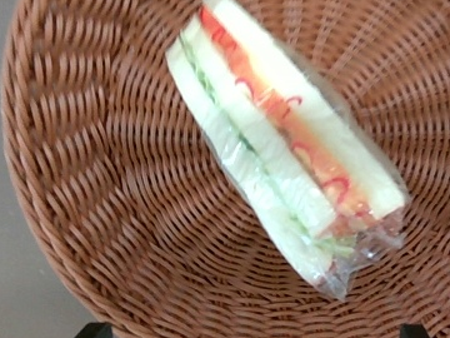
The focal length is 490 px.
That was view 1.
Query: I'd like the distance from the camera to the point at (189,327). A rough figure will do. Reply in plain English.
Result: The z-distance from the camera to the point at (189,327) is 11 inches.
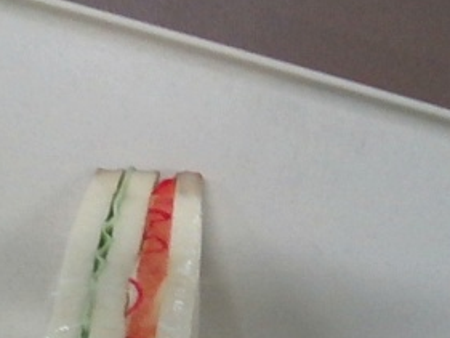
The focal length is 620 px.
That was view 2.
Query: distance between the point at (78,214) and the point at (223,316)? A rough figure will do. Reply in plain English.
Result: The distance of the point at (78,214) from the point at (223,316) is about 3 inches.
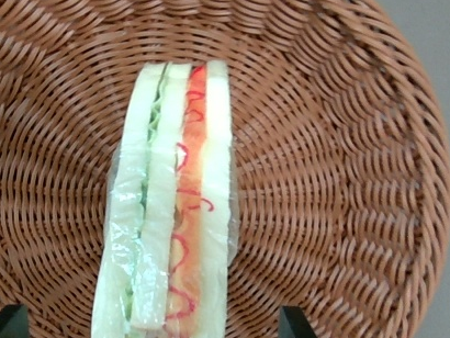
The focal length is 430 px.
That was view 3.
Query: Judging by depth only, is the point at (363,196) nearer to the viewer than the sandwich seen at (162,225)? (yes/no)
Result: no
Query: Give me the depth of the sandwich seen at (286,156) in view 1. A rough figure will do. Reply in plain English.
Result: The z-distance from the camera to the sandwich seen at (286,156) in view 1 is 7 inches.
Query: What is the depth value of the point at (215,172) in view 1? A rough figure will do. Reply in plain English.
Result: From where the picture was taken, the point at (215,172) in view 1 is about 11 inches away.
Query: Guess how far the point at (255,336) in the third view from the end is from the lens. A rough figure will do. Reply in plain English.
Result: The camera is separated from the point at (255,336) in the third view from the end by 12 inches.
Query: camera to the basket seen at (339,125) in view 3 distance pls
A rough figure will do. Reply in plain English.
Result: The distance between the camera and the basket seen at (339,125) in view 3 comes out to 10 inches.
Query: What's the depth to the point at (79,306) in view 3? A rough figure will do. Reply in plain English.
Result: The range from the camera to the point at (79,306) in view 3 is 10 inches.
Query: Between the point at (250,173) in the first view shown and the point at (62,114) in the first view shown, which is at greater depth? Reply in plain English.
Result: Of the two, the point at (250,173) in the first view shown and the point at (62,114) in the first view shown, the farther is the point at (62,114) in the first view shown.
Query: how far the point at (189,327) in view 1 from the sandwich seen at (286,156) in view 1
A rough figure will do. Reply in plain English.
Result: The sandwich seen at (286,156) in view 1 lies at a distance from the point at (189,327) in view 1 of about 6 inches.
